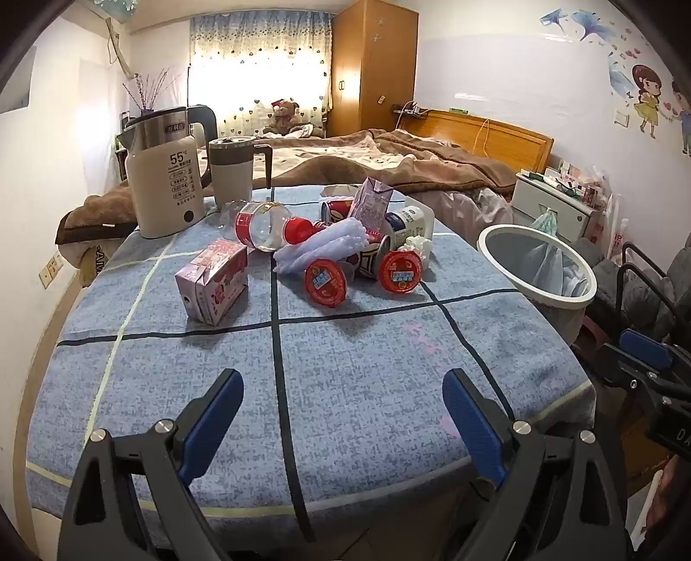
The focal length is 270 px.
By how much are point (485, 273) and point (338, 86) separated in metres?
2.746

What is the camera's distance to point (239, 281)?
0.842ft

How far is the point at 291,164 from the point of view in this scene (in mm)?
978

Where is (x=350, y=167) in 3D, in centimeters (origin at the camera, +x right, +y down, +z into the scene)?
(2.7, -41.0, 77.4)

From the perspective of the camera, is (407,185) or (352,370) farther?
(407,185)

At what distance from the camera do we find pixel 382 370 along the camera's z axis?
0.651ft

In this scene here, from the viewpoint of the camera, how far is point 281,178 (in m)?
0.701

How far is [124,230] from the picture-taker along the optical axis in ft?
1.675

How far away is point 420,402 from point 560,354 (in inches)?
7.20

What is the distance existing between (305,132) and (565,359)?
8.974 ft

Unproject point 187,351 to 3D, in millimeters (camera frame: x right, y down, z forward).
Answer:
(-131, 47, 196)

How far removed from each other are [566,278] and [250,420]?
0.578 metres

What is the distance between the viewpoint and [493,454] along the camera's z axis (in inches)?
2.42

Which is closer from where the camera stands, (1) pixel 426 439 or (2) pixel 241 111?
(1) pixel 426 439

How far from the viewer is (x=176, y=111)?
0.288 metres

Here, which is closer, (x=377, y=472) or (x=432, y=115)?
(x=377, y=472)

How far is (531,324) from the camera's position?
9.69 inches

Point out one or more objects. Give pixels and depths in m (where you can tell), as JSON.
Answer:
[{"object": "lavender plastic wrap", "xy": [319, 245], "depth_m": 0.246}, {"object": "clear bottle", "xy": [264, 225]}, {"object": "pink carton", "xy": [213, 280], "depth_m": 0.209}, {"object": "blue checked tablecloth", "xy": [367, 345], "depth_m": 0.218}, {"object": "grey lidded mug", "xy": [236, 173], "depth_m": 0.418}, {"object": "purple carton", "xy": [373, 203], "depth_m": 0.301}]
